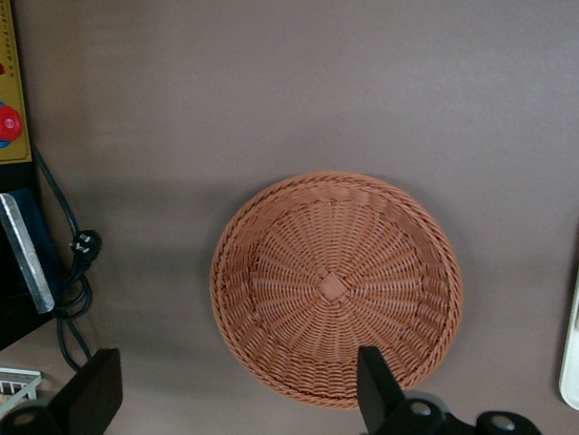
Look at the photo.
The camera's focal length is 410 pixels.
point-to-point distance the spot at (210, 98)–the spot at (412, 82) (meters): 0.242
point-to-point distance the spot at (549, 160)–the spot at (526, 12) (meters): 0.162
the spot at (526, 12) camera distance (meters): 0.431
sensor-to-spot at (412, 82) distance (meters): 0.463
